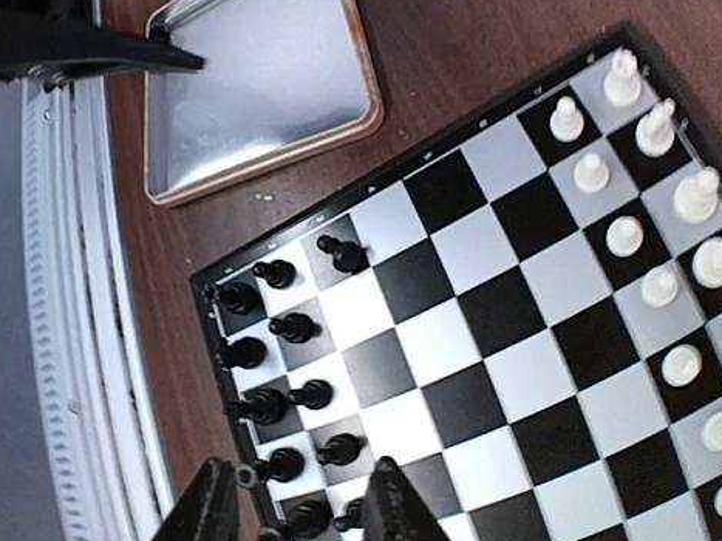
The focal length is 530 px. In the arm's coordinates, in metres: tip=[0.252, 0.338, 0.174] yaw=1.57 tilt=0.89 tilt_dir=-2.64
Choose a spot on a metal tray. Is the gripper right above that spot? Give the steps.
Metal tray: at (285, 90)
Spot straight below the gripper: (470, 414)
Gap right in the picture ≈ -0.096 m
Gap up in the picture ≈ 0.194 m
Picture right, in the arm's axes = (cos(yaw), sin(yaw)) = (cos(1.57), sin(1.57)) = (0.001, 1.000)
Picture up, in the arm's axes = (-sin(yaw), cos(yaw)) = (-1.000, 0.001)
Move = gap right * picture right + gap up * picture up = -0.096 * (0.001, 1.000) + 0.194 * (-1.000, 0.001) = (-0.194, -0.096) m
New position = tip + move = (0.252, 0.338) + (-0.194, -0.096) = (0.058, 0.242) m
Distance to move = sqrt((-0.194)^2 + (-0.096)^2) = 0.216 m
Lined up (within 0.02 m)? 0.216 >= 0.02, so no
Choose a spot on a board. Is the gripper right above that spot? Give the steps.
Board: at (493, 348)
Spot straight below the gripper: (470, 414)
Gap right in the picture ≈ 0.013 m
Gap up in the picture ≈ 0.028 m
Picture right, in the arm's axes = (cos(yaw), sin(yaw)) = (cos(1.57), sin(1.57)) = (0.001, 1.000)
Picture up, in the arm's axes = (-sin(yaw), cos(yaw)) = (-1.000, 0.001)
Move = gap right * picture right + gap up * picture up = 0.013 * (0.001, 1.000) + 0.028 * (-1.000, 0.001) = (-0.028, 0.013) m
New position = tip + move = (0.252, 0.338) + (-0.028, 0.013) = (0.224, 0.351) m
Distance to move = sqrt((-0.028)^2 + 0.013^2) = 0.031 m
Lined up (within 0.02 m)? 0.031 >= 0.02, so no
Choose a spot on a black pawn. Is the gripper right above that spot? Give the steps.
Black pawn: at (316, 394)
Spot straight below the gripper: (470, 414)
Gap right in the picture ≈ -0.072 m
Gap up in the picture ≈ 0.012 m
Picture right, in the arm's axes = (cos(yaw), sin(yaw)) = (cos(1.57), sin(1.57)) = (0.001, 1.000)
Picture up, in the arm's axes = (-sin(yaw), cos(yaw)) = (-1.000, 0.001)
Move = gap right * picture right + gap up * picture up = -0.072 * (0.001, 1.000) + 0.012 * (-1.000, 0.001) = (-0.012, -0.072) m
New position = tip + move = (0.252, 0.338) + (-0.012, -0.072) = (0.240, 0.266) m
Distance to move = sqrt((-0.012)^2 + (-0.072)^2) = 0.073 m
Lined up (within 0.02 m)? 0.073 >= 0.02, so no
